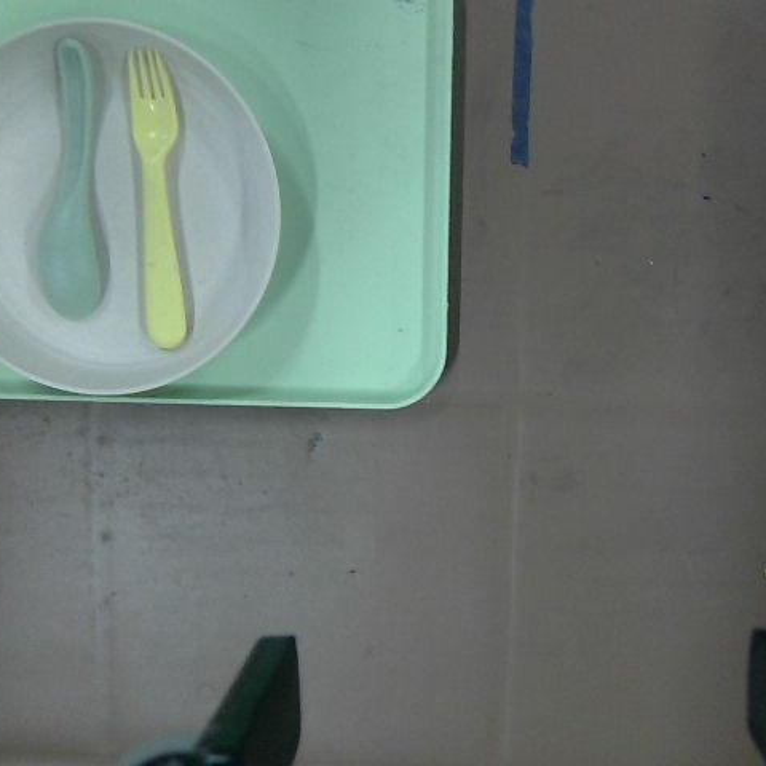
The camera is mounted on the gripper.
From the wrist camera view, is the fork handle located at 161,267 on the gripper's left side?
yes
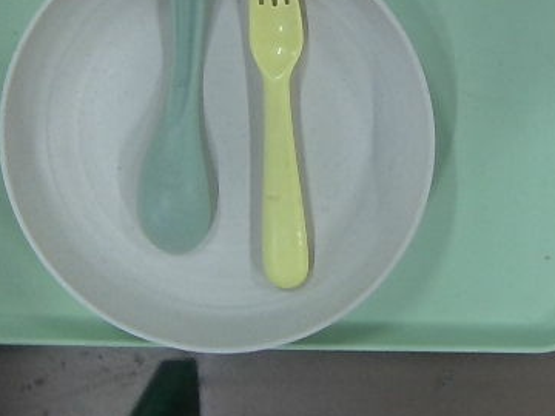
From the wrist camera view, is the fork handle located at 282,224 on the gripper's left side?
yes
